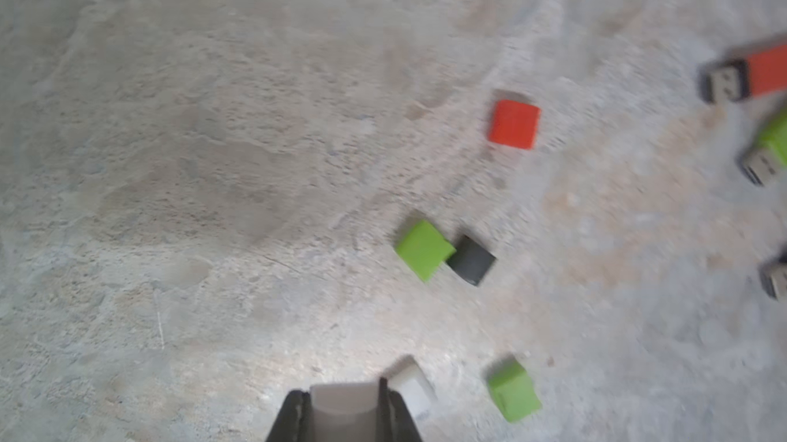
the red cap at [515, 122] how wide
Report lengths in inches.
0.7
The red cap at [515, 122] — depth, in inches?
6.0
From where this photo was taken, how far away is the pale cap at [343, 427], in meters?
0.080
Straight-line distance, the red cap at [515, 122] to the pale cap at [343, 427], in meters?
0.121
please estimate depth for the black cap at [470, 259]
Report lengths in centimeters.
15.6
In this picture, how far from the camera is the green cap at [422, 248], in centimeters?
15.3
